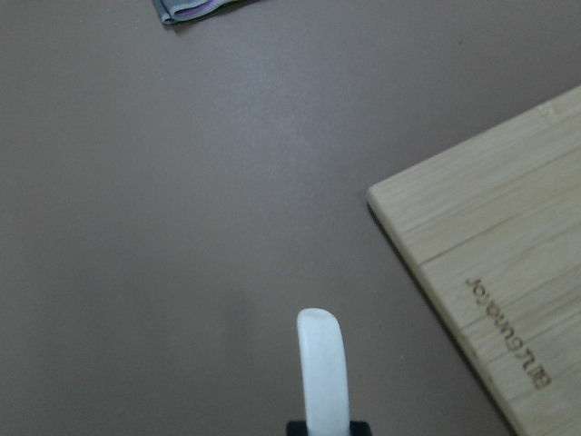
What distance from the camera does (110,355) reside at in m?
0.274

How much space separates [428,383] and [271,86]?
24.8 cm

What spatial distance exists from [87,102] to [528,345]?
0.371 meters

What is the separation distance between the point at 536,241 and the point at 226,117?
239 mm

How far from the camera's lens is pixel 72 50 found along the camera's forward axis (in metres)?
0.377

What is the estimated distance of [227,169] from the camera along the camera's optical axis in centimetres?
32.0

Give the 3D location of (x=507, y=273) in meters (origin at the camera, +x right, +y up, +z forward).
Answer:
(0.133, -0.035, 0.258)

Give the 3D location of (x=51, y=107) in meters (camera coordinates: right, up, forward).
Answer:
(-0.203, 0.092, 0.354)

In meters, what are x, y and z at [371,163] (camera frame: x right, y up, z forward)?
(0.060, 0.039, 0.313)

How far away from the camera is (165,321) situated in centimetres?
28.0

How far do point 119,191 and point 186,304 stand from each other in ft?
0.347

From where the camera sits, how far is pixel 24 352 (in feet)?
0.914

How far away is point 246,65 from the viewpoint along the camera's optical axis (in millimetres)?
357

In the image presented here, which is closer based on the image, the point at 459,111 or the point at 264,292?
the point at 264,292

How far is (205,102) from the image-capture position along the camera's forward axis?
345 millimetres

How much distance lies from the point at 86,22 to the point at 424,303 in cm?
38.3

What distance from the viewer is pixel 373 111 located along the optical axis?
33.0 cm

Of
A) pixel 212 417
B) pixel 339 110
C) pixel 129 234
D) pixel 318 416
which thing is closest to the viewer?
pixel 318 416

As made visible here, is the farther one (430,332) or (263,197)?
(263,197)

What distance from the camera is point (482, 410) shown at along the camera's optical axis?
24.6cm

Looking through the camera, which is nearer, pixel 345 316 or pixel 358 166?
pixel 345 316

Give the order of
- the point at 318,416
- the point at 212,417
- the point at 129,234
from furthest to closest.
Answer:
the point at 129,234 > the point at 212,417 > the point at 318,416

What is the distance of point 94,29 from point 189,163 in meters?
0.177
